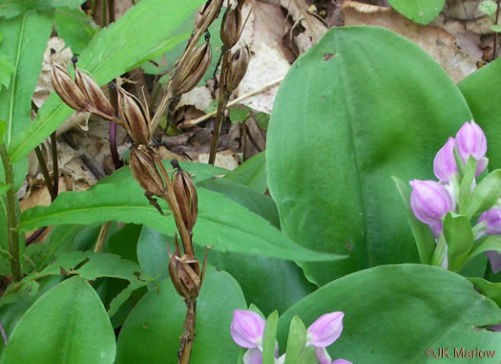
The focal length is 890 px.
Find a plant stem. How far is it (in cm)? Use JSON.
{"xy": [219, 110], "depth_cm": 42.2}
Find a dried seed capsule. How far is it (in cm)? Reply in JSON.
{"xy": [186, 198], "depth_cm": 27.2}
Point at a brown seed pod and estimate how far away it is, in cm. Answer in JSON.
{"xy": [135, 117], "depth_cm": 26.3}
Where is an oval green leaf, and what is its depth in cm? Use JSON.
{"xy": [356, 144], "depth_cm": 38.9}
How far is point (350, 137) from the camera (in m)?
0.390
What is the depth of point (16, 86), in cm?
41.8
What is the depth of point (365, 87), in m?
0.392
